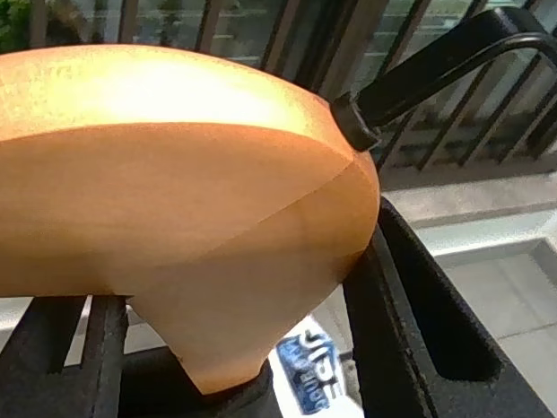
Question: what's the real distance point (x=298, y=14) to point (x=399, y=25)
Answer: 0.203 m

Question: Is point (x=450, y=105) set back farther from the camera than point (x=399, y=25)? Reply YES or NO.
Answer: YES

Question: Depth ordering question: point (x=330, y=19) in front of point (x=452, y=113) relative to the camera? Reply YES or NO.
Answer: YES

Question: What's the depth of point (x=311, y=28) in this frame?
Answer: 1.032 m

